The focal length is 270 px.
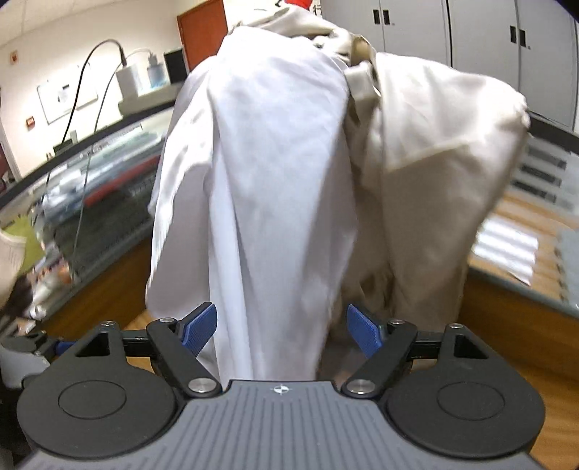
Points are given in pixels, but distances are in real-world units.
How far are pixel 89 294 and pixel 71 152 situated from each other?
0.27 metres

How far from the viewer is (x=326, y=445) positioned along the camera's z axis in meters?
0.04

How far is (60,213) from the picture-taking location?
1.171ft

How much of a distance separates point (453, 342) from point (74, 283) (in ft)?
1.80

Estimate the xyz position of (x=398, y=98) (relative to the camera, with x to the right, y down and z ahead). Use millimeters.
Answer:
(96, -114, 181)

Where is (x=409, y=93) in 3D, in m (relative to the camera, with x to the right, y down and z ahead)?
(0.107, -0.119, 0.178)

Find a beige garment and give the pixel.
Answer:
(434, 174)

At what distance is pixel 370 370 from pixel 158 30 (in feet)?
10.28

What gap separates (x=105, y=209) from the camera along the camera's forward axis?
1.426 ft

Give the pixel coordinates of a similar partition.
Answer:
(525, 282)

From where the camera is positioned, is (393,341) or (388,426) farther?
(393,341)

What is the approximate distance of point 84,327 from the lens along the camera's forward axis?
39.4cm

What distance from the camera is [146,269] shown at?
0.49 metres

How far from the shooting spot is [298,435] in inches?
1.57

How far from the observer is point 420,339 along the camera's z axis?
0.08 meters

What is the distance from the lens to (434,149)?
167 millimetres

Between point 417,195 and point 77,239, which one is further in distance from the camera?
point 77,239

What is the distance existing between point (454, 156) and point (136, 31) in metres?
2.98

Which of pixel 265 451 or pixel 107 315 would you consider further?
pixel 107 315
